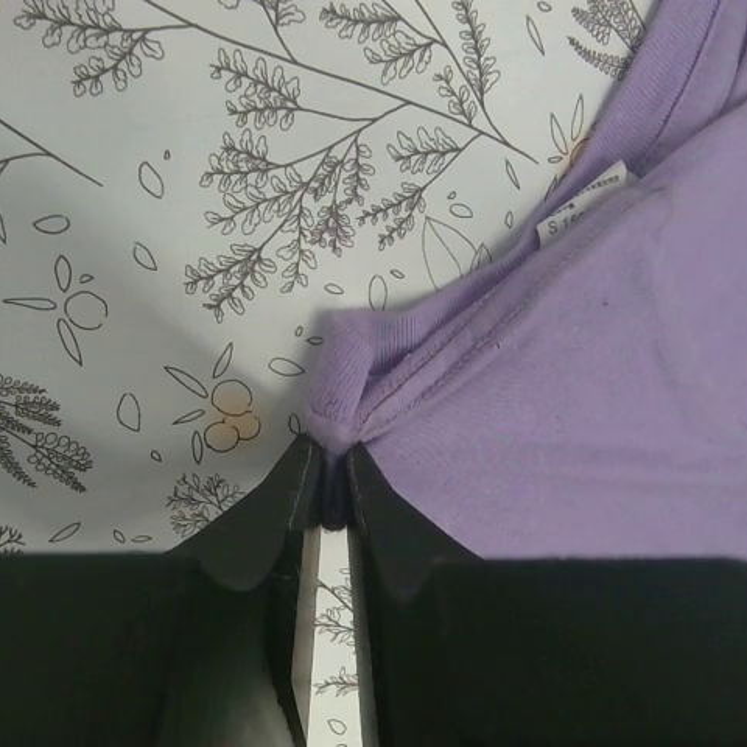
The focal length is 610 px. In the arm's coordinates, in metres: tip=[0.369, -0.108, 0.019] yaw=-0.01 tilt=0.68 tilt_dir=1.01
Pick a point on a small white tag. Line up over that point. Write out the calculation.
Small white tag: pixel (615, 178)
Going straight down, the gripper lands at: (329, 453)
Error right in the image ≈ 0.074 m
Error up in the image ≈ 0.065 m
Image right, in the arm's axes = (cos(yaw), sin(yaw)) = (cos(-0.01), sin(-0.01)) = (1.000, -0.010)
Image up, in the arm's axes = (-sin(yaw), cos(yaw)) = (0.010, 1.000)
Move = error right × image right + error up × image up = 0.074 × (1.000, -0.010) + 0.065 × (0.010, 1.000) = (0.075, 0.064) m
New position = tip + move = (0.369, -0.108) + (0.075, 0.064) = (0.444, -0.044) m
Distance to move = √(0.075² + 0.064²) = 0.099 m
Lined up to begin with (within 0.02 m)? 0.099 ≥ 0.02, so no
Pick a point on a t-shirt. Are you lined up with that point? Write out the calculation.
T-shirt: pixel (624, 389)
Going straight down, the gripper lands at: (329, 453)
Error right in the image ≈ 0.089 m
Error up in the image ≈ 0.007 m
Image right, in the arm's axes = (cos(yaw), sin(yaw)) = (cos(-0.01), sin(-0.01)) = (1.000, -0.010)
Image up, in the arm's axes = (-sin(yaw), cos(yaw)) = (0.010, 1.000)
Move = error right × image right + error up × image up = 0.089 × (1.000, -0.010) + 0.007 × (0.010, 1.000) = (0.089, 0.006) m
New position = tip + move = (0.369, -0.108) + (0.089, 0.006) = (0.458, -0.102) m
Distance to move = √(0.089² + 0.006²) = 0.089 m
Lined up (within 0.02 m)? 0.089 ≥ 0.02, so no
